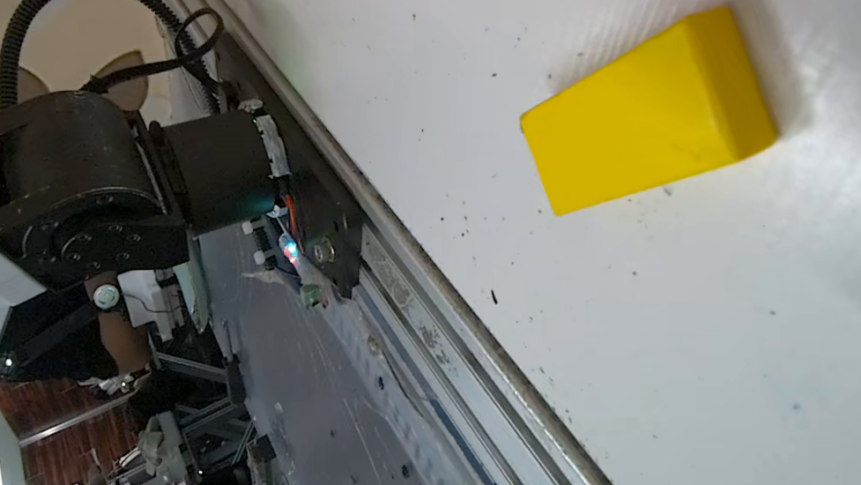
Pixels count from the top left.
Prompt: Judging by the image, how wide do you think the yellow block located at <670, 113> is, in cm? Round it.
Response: 3

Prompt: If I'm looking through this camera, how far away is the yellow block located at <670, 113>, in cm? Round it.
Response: 12

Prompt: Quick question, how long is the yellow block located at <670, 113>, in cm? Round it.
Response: 5

